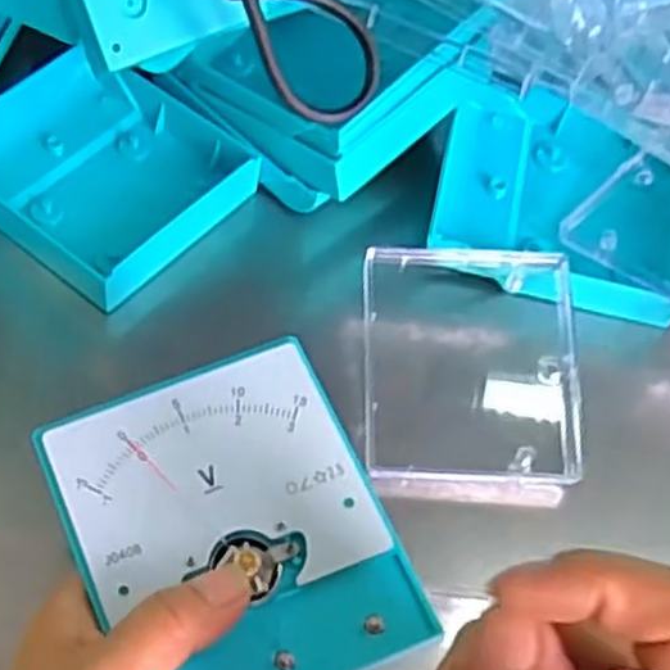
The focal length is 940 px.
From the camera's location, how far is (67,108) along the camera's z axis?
461mm

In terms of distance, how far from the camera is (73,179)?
0.44 m

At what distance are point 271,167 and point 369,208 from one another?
5.9 centimetres

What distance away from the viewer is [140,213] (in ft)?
1.44

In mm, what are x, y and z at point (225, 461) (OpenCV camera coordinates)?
(-36, 42, 305)

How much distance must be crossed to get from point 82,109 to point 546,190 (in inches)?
8.93

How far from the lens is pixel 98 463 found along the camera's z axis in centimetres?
29.8

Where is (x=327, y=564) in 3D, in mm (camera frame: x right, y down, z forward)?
(-2, 72, 294)

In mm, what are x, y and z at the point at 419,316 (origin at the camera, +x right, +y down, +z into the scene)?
(37, -8, 447)

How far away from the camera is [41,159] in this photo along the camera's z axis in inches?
17.42

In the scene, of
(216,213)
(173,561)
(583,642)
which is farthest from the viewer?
(216,213)

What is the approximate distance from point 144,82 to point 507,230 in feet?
0.62

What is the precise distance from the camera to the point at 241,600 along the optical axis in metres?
0.28

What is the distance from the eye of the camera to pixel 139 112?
47.1 centimetres

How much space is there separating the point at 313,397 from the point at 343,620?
0.248ft

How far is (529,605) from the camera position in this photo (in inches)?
8.20

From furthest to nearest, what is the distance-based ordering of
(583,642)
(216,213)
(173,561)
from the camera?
(216,213), (173,561), (583,642)

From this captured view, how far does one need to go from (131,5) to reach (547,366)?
0.22 m

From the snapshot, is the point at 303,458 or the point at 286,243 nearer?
the point at 303,458

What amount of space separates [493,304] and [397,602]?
190 millimetres

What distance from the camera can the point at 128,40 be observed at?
0.38m

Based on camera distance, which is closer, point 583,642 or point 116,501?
point 583,642

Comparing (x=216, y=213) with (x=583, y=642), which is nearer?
(x=583, y=642)
